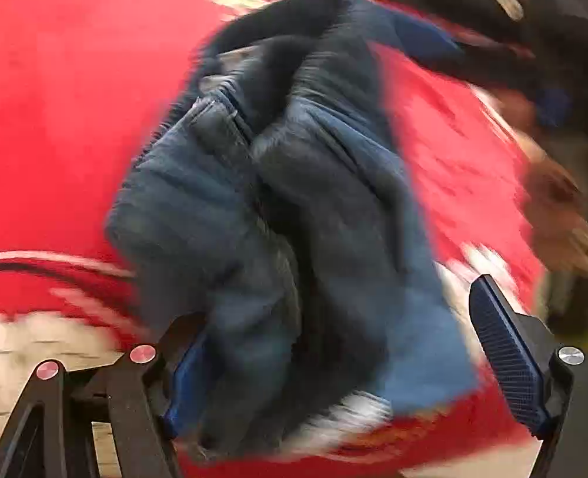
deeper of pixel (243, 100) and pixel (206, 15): pixel (206, 15)
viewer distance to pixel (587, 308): 14 cm
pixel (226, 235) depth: 12 cm
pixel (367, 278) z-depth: 13 cm
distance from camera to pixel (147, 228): 12 cm
